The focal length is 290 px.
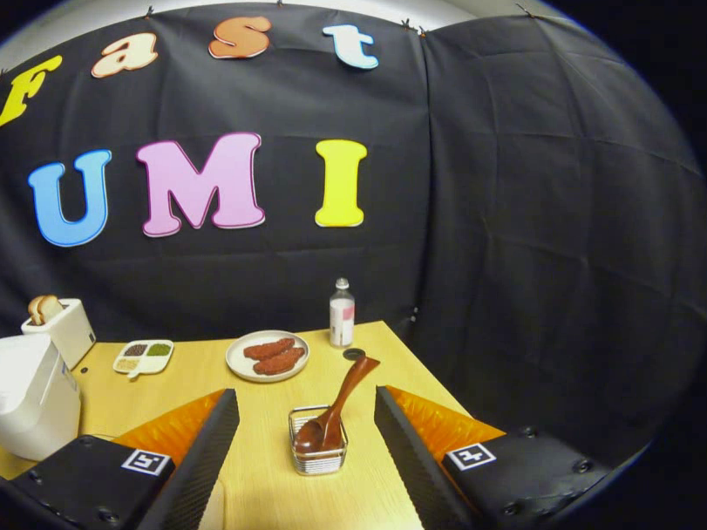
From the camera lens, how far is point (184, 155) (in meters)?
0.61

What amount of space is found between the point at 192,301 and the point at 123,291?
22.6 cm

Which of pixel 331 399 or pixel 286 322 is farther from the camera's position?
pixel 286 322

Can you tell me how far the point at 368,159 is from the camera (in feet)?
2.88

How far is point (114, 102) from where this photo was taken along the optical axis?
1.490 ft

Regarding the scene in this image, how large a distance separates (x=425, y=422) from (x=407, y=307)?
1007 mm

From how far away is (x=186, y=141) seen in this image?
1.995 ft

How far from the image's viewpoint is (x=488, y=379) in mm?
823

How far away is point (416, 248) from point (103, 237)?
104.9 cm

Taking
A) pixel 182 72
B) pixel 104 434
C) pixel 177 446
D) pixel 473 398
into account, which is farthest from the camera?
pixel 473 398

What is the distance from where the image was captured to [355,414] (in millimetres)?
460

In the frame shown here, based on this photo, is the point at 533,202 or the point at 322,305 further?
the point at 322,305

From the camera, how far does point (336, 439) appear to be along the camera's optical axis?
1.035 ft

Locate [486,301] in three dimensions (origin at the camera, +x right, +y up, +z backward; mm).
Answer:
(450, -131, -866)

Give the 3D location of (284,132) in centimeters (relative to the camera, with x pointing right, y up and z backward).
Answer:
(-18.7, 44.9, -73.7)

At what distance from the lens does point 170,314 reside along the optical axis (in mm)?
705

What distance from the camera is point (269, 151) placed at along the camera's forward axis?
2.403ft

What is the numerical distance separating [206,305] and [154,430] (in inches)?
30.06

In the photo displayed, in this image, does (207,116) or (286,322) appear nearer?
(207,116)

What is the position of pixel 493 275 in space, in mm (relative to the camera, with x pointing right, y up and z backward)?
(462, -37, -839)

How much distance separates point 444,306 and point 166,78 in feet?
4.25

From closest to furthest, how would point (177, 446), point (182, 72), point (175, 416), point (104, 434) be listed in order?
point (177, 446)
point (175, 416)
point (104, 434)
point (182, 72)

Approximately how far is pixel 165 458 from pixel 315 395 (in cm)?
51.0
